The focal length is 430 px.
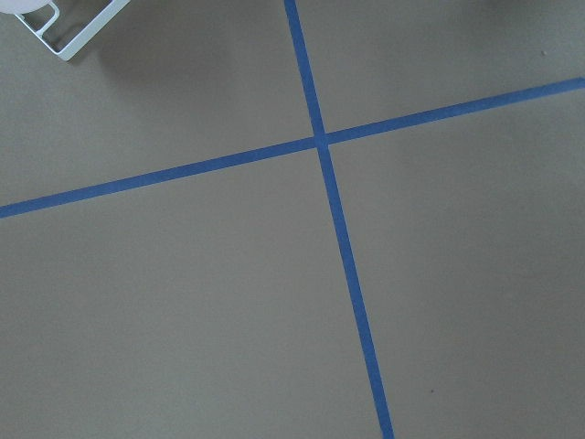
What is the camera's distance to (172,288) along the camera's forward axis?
36.5cm

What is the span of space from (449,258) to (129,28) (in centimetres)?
34.3

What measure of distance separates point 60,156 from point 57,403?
213 millimetres

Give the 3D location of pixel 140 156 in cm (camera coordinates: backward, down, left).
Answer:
(-37.0, -5.7, 13.3)

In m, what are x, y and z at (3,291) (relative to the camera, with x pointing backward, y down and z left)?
(-0.368, 0.060, 0.252)

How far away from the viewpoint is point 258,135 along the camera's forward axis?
0.37m

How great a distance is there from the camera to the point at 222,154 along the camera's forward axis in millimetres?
369

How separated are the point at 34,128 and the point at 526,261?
44.1cm

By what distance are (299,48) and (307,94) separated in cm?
4.1

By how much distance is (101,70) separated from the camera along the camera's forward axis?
37.4 cm

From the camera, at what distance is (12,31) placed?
1.237ft

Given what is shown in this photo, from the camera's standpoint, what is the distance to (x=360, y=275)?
362 millimetres

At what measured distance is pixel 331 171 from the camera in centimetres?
36.6

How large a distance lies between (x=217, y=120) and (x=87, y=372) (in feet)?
0.80

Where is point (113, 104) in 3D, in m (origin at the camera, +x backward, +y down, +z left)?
(-0.372, -0.103, 0.157)

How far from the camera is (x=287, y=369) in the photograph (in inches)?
14.16

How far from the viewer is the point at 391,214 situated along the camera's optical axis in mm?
363

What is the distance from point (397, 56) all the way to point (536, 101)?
12.5 cm
